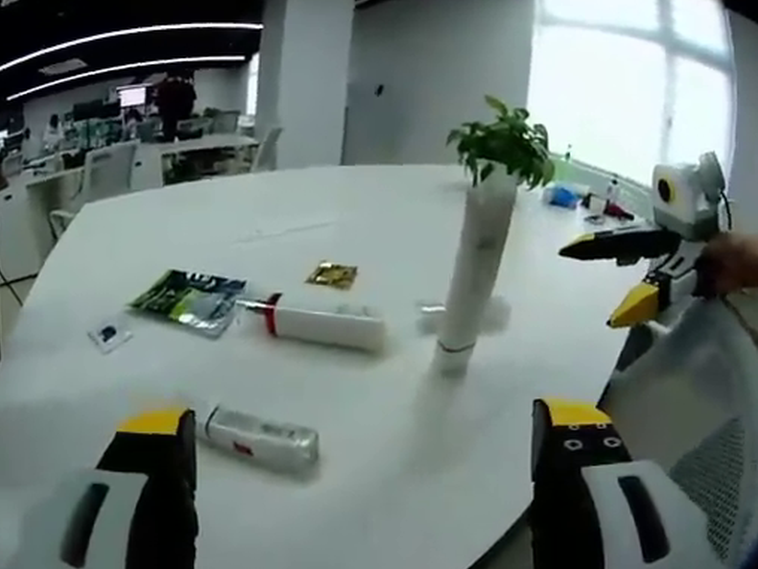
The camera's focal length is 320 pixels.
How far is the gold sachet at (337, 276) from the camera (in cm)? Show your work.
Physical size: about 6.3 cm
Edges: (312, 272), (353, 279)
Size in the image = sqrt((353 - 312)^2 + (279 - 272)^2) = 42 px
Depth = focal length * physical size / size in the image = 320 * 6.3 / 42 = 48.0 cm
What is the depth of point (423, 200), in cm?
89.9
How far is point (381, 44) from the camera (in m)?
3.229
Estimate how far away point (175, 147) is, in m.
2.127
